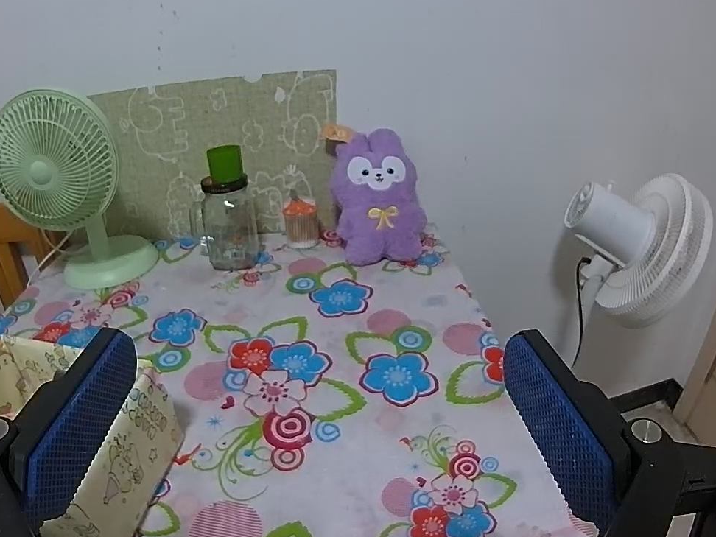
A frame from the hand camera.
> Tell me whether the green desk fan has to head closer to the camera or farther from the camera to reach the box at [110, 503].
closer
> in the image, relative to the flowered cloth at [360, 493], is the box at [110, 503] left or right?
left
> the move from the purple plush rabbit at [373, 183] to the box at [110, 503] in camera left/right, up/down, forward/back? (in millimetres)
left 231 millimeters, down 244 millimeters and back 446 millimeters
